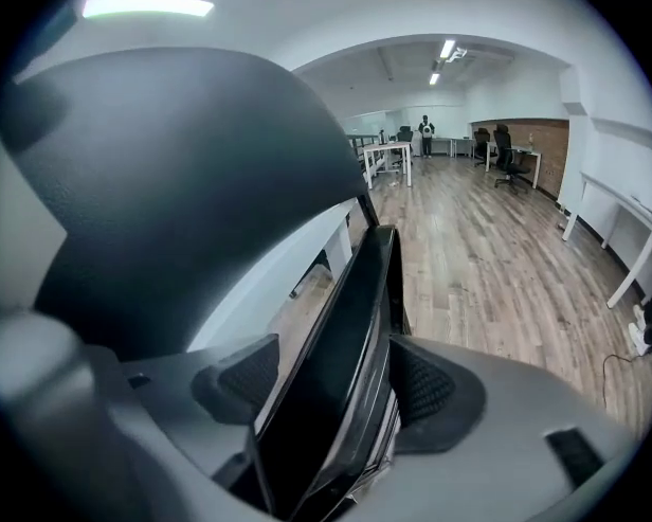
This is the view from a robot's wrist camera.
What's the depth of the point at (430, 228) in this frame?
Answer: ~138.0 cm.
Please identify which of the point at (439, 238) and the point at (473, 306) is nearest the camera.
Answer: The point at (473, 306).
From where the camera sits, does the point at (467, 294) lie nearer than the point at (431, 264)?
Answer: Yep.
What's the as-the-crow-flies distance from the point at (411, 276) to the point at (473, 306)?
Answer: ~43.2 cm.
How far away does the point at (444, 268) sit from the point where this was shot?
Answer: ~97.7 cm.
